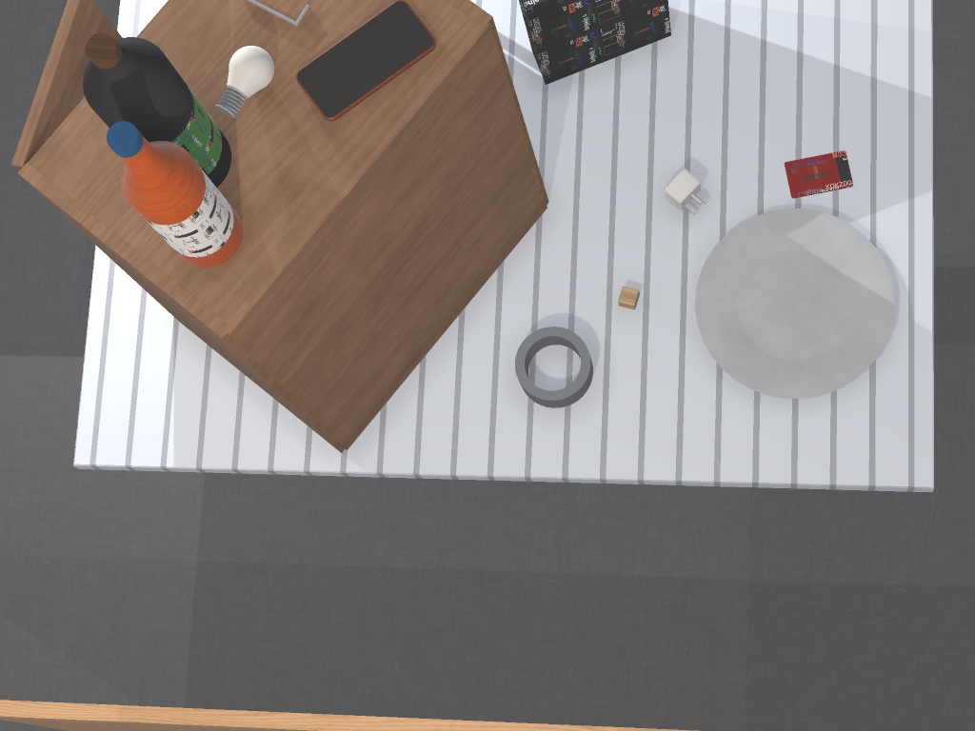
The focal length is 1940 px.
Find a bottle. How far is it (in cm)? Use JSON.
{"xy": [176, 197], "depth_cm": 188.8}
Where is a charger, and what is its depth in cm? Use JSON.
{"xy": [684, 191], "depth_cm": 265.3}
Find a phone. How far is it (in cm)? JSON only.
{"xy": [366, 60], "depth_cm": 210.1}
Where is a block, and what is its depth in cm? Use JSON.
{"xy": [628, 298], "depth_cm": 264.3}
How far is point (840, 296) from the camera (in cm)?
262.6
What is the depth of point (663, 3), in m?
2.64
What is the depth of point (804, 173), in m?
2.68
